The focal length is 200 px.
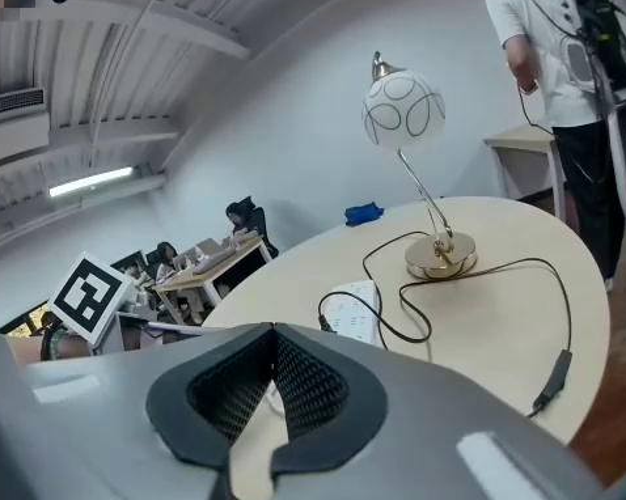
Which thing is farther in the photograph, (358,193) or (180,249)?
(180,249)

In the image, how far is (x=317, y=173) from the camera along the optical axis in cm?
183.5

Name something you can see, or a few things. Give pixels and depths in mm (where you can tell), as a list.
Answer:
- lamp (404,110): 203 mm
- standing person (552,21)

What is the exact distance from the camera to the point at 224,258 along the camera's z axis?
4.400 feet

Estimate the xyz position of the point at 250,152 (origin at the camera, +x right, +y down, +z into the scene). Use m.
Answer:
(-0.662, -1.075, 1.935)

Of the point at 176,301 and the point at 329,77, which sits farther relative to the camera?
the point at 176,301

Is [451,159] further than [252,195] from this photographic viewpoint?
No

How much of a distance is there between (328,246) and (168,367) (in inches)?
27.83

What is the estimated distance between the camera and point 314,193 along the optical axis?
193.4 cm

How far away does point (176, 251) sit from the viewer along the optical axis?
1.87 m

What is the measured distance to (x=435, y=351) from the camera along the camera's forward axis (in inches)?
9.01

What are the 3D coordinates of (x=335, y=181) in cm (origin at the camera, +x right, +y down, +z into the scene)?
(22.8, -64.5, 181.3)

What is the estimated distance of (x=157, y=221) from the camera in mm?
2785

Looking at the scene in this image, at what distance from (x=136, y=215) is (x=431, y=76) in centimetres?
422.2

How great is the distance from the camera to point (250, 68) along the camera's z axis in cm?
148.7

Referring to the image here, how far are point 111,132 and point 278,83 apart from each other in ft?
6.33

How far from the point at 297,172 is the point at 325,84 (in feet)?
2.85

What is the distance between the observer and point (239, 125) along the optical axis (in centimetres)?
182.1
